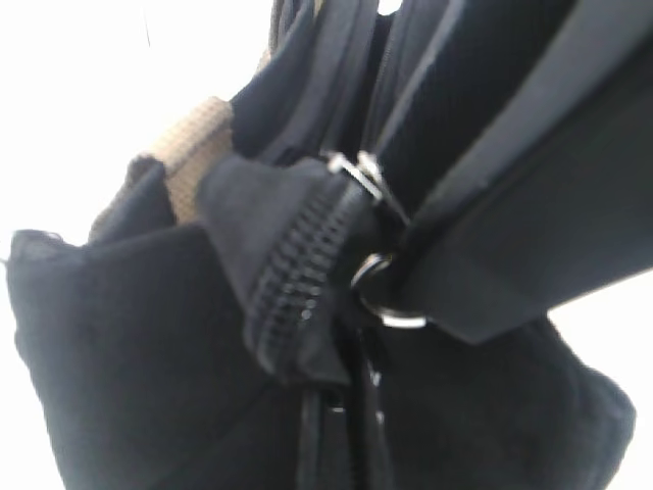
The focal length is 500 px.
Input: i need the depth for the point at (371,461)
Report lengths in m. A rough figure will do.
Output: Approximately 0.07 metres.
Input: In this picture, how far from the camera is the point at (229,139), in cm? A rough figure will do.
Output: Approximately 13 centimetres.
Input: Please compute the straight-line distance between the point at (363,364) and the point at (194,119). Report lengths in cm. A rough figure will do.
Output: Approximately 7 centimetres.
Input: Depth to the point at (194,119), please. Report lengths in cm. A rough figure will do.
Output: Approximately 12 centimetres.
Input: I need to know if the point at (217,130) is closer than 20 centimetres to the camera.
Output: Yes.
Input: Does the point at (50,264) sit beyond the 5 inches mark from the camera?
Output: No.
